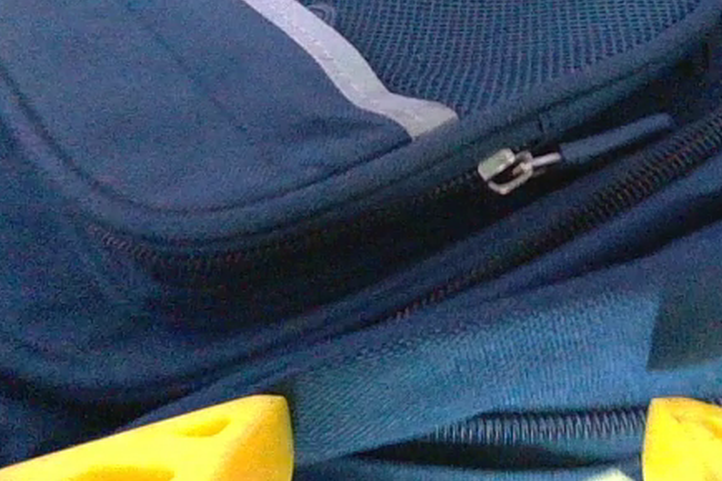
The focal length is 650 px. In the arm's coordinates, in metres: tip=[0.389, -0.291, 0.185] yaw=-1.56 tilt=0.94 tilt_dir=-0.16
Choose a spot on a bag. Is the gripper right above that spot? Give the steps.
Bag: at (357, 103)
Spot straight below the gripper: (466, 389)
Offset right in the picture ≈ -0.019 m
Offset up in the picture ≈ 0.054 m
Picture right, in the arm's axes = (cos(yaw), sin(yaw)) = (cos(-1.56), sin(-1.56)) = (0.011, -1.000)
Picture up, in the arm's axes = (-sin(yaw), cos(yaw)) = (1.000, 0.011)
Move = offset right × picture right + offset up × picture up = -0.019 × (0.011, -1.000) + 0.054 × (1.000, 0.011) = (0.054, 0.020) m
Target = tip + move = (0.389, -0.291) + (0.054, 0.020) = (0.443, -0.271) m
Length of the move = √(0.054² + 0.020²) = 0.058 m
Lined up (within 0.02 m)? 0.058 ≥ 0.02, so no
